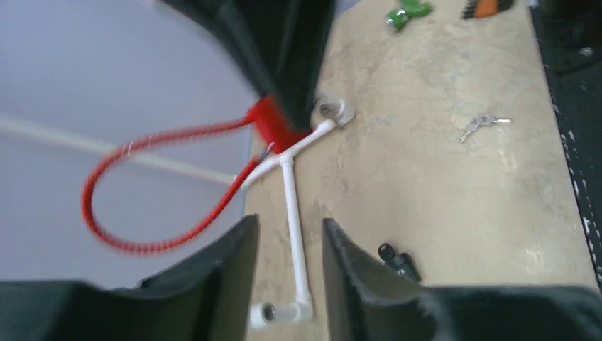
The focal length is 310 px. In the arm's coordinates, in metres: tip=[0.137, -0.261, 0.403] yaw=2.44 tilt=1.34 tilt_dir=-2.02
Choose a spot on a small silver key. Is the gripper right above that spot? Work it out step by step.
Small silver key: pixel (473, 124)
Going straight down, the gripper lands at: (517, 268)
Error right in the picture ≈ -0.011 m
Error up in the picture ≈ 0.221 m
Picture right, in the arm's axes = (cos(yaw), sin(yaw)) = (cos(2.44), sin(2.44)) = (-0.764, 0.645)
Picture up, in the arm's axes = (-sin(yaw), cos(yaw)) = (-0.645, -0.764)
Move = error right · picture right + error up · picture up = -0.011 · (-0.764, 0.645) + 0.221 · (-0.645, -0.764) = (-0.134, -0.176) m
New position = tip + move = (0.137, -0.261) + (-0.134, -0.176) = (0.003, -0.437) m
Length of the move = √((-0.134)² + (-0.176)²) = 0.221 m
Lined up (within 0.02 m)? 0.221 ≥ 0.02, so no
